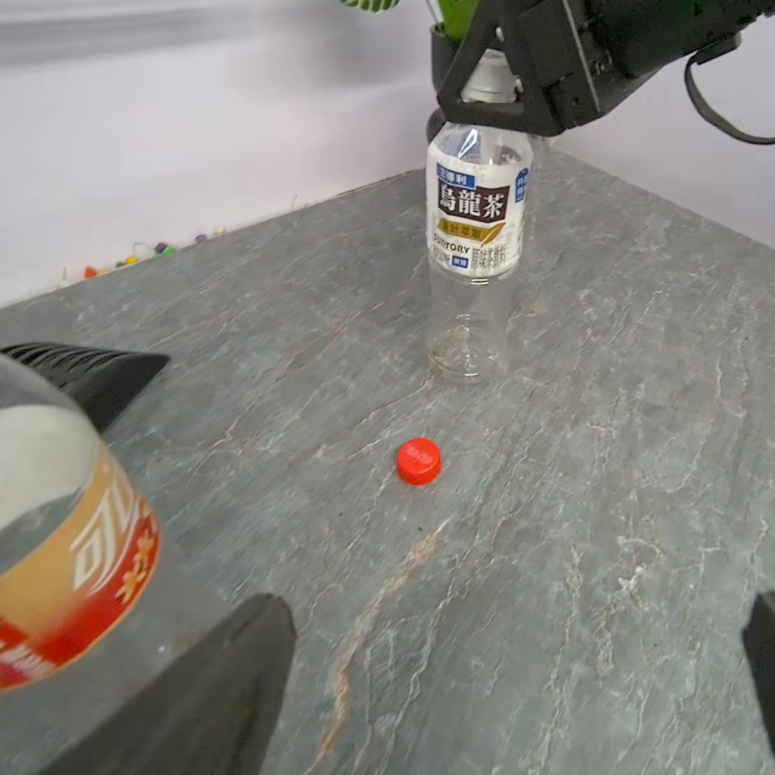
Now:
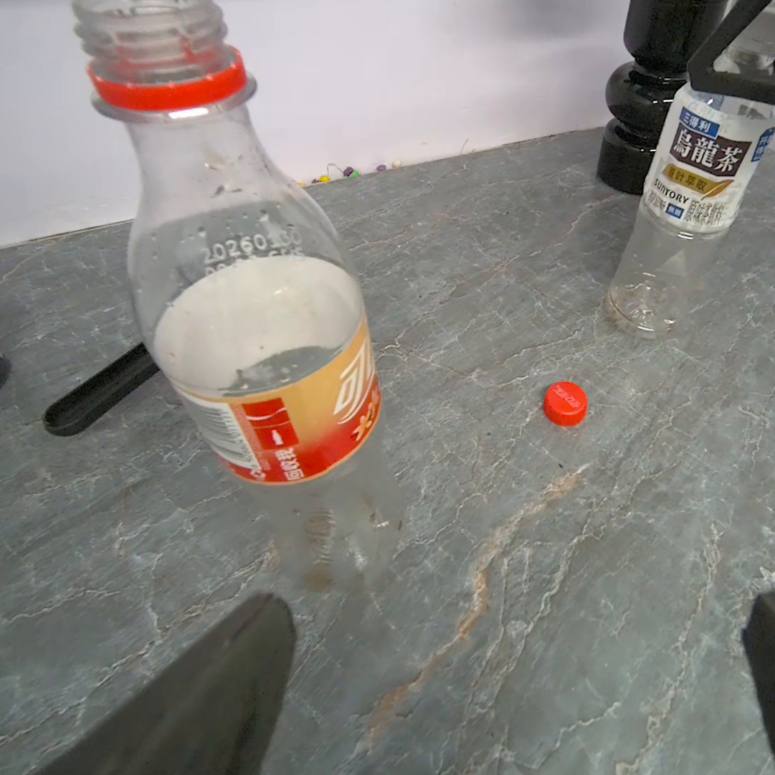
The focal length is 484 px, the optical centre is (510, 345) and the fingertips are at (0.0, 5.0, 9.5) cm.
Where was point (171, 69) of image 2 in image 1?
out of view
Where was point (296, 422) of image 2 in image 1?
[16, 618]
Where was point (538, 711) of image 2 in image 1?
out of view
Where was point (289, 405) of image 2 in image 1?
out of view
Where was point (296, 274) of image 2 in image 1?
out of view
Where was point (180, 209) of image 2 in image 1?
out of view
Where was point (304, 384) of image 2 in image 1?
[10, 577]
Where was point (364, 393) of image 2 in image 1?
[122, 548]
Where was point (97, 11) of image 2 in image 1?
out of view
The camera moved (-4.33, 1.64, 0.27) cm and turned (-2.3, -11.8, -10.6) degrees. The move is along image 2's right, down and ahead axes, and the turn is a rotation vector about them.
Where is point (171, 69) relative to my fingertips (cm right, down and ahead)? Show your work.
In image 1: out of view, so can't triangulate
Estimated depth ≈ 9.8 cm
Right of the camera ≈ -6.9 cm
Down from the camera ≈ -5.2 cm
Offset = (right, down, depth) - fingertips = (-6.9, -5.2, 9.8) - (0.0, 5.0, 9.5) = (-6.9, -10.2, 0.3) cm
Between the fingers? no
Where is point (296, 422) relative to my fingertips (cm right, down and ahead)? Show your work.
In image 1: (16, 618)
Lens distortion: small
With the camera's turn undone = (16, 618) rotated by (2.3, 11.8, 10.6) degrees = (161, 482)
Shift in x = 161 - 296 = -135 px
Pixels from centre = 161 - 510 = -349 px
Depth = (focal length · move right - pixels from centre · move ahead) / shift = (484 · (-4.33) - (-349) · 0.27) / (-135) = (-2095.72 - (-94.23)) / (-135) = -2001.49 / (-135) = 14.8 cm
Right of the camera ≈ -6.6 cm
Down from the camera ≈ 2.2 cm
Offset = (right, down, depth) - fingertips = (-6.6, 2.2, 14.8) - (0.0, 5.0, 9.5) = (-6.6, -2.8, 5.3) cm
Between the fingers? no
